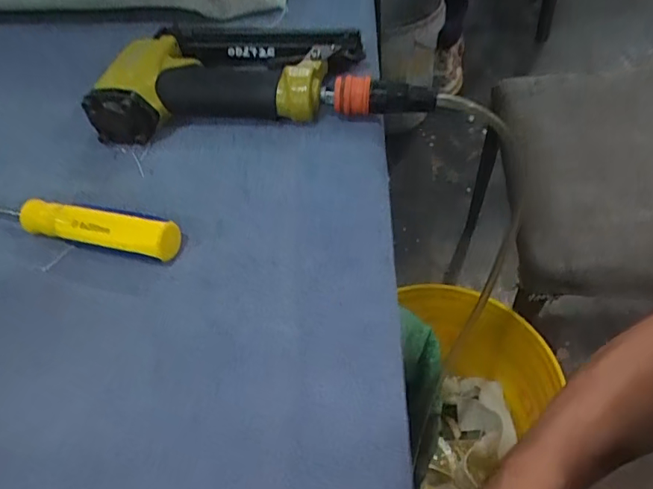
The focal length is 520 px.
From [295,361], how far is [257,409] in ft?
0.101

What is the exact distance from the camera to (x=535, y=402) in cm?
78.8

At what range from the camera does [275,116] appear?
40.1 cm

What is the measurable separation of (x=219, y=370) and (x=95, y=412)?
6.7 centimetres

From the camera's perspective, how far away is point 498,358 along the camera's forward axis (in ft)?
2.456

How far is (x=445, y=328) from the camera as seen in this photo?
0.809 m

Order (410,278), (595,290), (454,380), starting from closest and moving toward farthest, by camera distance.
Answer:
(595,290)
(454,380)
(410,278)

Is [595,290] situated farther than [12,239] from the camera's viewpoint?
Yes

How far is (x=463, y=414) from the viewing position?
84.0 centimetres

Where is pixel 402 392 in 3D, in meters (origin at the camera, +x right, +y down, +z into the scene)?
(0.040, 0.077, 0.270)

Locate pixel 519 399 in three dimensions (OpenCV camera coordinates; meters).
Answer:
(0.294, 0.236, 0.792)

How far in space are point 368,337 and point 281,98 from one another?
20.0 cm

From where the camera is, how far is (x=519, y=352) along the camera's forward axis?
732 millimetres

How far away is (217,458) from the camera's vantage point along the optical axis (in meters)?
0.250

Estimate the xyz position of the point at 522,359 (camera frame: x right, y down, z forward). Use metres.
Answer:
(0.278, 0.164, 0.740)

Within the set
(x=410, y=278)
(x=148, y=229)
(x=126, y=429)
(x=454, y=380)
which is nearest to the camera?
(x=126, y=429)

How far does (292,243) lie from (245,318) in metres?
0.054

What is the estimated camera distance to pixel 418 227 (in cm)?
133.7

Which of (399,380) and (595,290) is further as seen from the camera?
(595,290)

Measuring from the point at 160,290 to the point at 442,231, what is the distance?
3.616 ft

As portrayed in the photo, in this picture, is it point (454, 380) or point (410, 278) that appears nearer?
point (454, 380)

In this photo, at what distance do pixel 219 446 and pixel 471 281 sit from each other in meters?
1.129

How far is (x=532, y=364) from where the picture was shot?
741 mm
